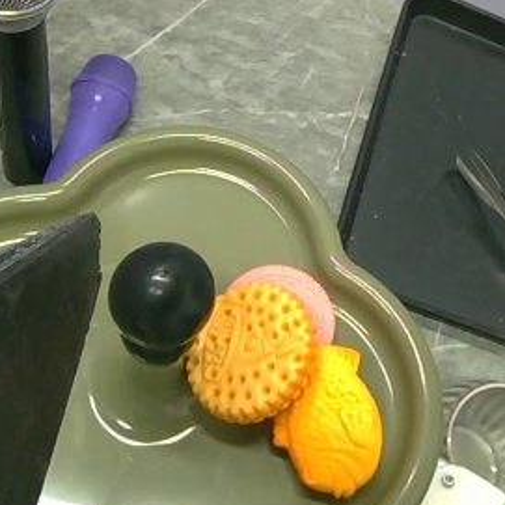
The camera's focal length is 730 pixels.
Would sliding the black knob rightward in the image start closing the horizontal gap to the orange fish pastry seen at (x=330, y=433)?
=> yes
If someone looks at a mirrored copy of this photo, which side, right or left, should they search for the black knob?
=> right
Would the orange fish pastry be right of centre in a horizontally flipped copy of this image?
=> no
